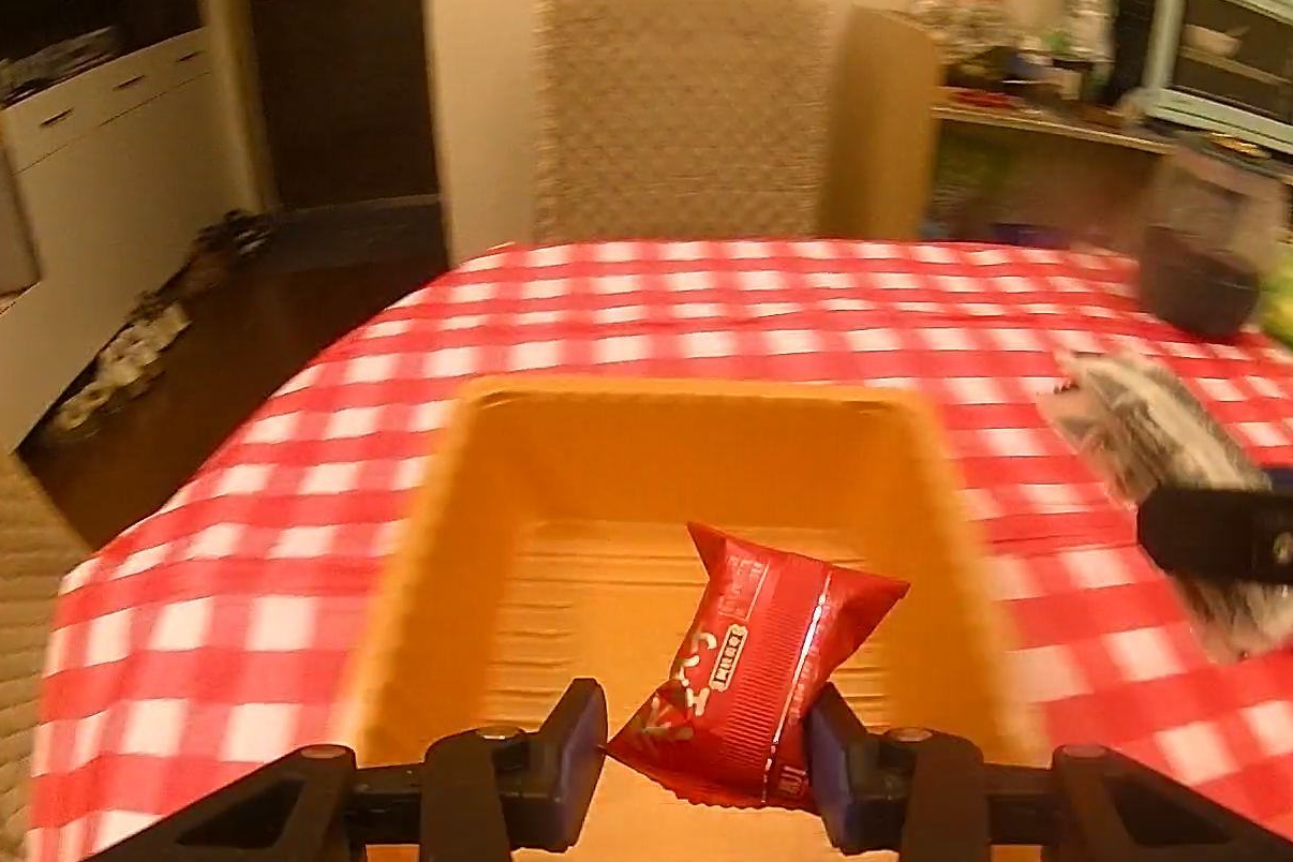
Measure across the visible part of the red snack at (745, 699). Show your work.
True span ≈ 5.0 cm
Endpoints: (707, 803), (799, 554)
Apparent span = √((799 - 707)² + (803 - 554)²) = 265 px
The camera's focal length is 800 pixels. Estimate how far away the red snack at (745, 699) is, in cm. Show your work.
Distance = focal length · true span / apparent span = 800 · 5.0 / 265 = 15.1 cm
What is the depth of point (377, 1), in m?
2.31
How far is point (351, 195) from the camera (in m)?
2.80
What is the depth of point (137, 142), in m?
1.84
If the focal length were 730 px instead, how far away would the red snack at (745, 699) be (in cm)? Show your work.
Distance = focal length · true span / apparent span = 730 · 5.0 / 265 = 13.8 cm
